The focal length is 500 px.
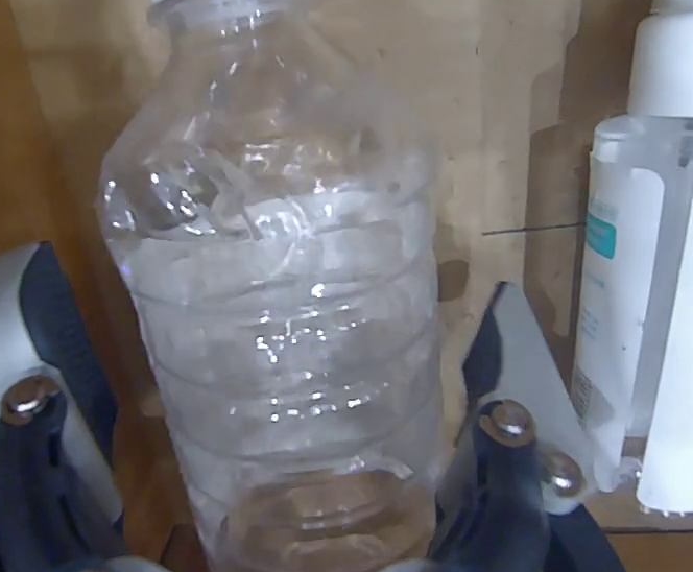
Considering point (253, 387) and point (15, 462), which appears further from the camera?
point (253, 387)

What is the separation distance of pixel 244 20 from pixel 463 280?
0.286 ft

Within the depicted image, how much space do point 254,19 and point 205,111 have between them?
1.9 cm

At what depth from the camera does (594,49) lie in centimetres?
11.8

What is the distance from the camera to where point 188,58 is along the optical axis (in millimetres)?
94

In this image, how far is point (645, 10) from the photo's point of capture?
0.116 metres

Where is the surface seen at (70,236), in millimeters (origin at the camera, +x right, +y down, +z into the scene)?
(-84, -15, 142)

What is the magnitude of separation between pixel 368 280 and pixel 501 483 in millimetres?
40

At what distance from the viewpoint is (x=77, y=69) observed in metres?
0.126

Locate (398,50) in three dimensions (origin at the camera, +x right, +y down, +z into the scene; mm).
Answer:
(12, -55, 117)

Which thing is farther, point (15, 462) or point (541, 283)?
point (541, 283)

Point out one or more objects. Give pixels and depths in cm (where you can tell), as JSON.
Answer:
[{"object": "clear water bottle", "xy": [260, 190]}, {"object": "box floor", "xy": [56, 0], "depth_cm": 11.9}]

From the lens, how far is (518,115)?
123 millimetres

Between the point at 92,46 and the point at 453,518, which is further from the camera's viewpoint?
the point at 92,46

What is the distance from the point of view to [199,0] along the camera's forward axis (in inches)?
3.46

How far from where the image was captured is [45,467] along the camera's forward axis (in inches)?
2.83

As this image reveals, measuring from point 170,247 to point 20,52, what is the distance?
88 mm

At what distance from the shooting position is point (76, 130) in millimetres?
133
